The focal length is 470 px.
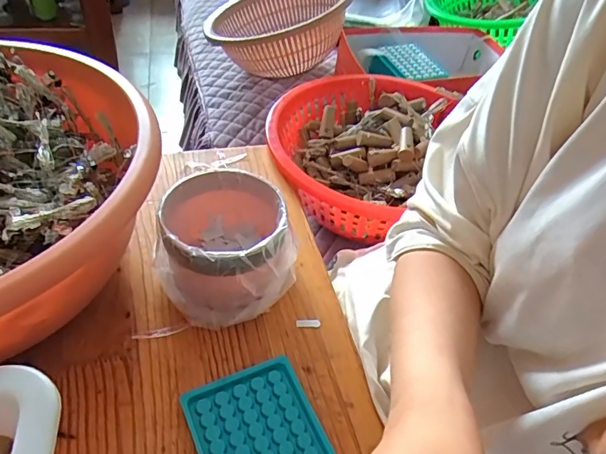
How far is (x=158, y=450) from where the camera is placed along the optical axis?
354 millimetres

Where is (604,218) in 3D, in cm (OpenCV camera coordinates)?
(13.7, -0.4, 21.4)

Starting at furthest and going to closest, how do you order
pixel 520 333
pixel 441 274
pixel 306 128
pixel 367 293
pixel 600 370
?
1. pixel 306 128
2. pixel 367 293
3. pixel 441 274
4. pixel 520 333
5. pixel 600 370

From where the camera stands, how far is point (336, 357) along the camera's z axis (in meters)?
0.424

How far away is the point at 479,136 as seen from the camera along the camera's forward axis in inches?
11.70

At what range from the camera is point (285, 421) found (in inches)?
14.79

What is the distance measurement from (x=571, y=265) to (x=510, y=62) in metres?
0.128

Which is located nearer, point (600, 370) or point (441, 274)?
point (600, 370)

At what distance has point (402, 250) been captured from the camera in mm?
355

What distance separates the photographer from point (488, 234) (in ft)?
1.024

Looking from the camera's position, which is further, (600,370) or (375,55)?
(375,55)

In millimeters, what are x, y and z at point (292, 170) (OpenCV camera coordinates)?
(-13, -71, 588)

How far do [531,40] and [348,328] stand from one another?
288 millimetres

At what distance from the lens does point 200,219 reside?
0.490m

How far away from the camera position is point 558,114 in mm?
244

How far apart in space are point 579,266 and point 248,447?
0.874 ft

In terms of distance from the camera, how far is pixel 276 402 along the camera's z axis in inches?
15.19

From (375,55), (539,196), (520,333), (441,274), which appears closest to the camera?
(539,196)

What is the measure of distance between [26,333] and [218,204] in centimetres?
21.1

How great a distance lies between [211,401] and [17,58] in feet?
1.264

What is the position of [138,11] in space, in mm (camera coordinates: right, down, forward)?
(-748, -981, 2122)

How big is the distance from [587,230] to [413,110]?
51.6cm
